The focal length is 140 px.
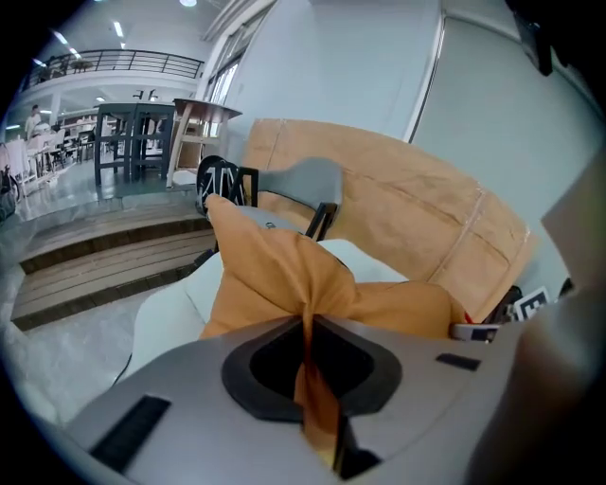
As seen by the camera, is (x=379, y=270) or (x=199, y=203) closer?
(x=379, y=270)

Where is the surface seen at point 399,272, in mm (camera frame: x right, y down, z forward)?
(467, 147, 627)

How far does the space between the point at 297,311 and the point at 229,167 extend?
3.661 ft

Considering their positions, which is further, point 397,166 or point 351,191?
point 351,191

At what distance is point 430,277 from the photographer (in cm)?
53.7

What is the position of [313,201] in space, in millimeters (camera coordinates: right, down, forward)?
(46, -216, 723)

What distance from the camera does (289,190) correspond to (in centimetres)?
76.5

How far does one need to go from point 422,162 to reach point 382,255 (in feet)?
1.565

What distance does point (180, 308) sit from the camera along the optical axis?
0.226 meters

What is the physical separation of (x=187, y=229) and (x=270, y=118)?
3.437ft

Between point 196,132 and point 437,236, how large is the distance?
9.135ft

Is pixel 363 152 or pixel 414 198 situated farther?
pixel 363 152

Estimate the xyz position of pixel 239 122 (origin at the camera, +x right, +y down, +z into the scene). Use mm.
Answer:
(-709, -1298, 1187)

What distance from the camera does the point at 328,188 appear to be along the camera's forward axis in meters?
0.651

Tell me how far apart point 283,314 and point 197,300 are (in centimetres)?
26.1

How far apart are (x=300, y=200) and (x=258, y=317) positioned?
728 mm

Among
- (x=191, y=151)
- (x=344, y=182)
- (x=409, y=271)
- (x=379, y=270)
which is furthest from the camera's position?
(x=191, y=151)

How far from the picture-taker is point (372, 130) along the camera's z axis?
58.2cm

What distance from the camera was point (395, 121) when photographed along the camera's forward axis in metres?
0.507

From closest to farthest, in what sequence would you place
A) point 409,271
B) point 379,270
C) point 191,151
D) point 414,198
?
point 379,270, point 414,198, point 409,271, point 191,151

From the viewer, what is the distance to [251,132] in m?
1.025

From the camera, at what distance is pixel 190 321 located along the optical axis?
0.218m

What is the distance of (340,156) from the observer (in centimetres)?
68.3
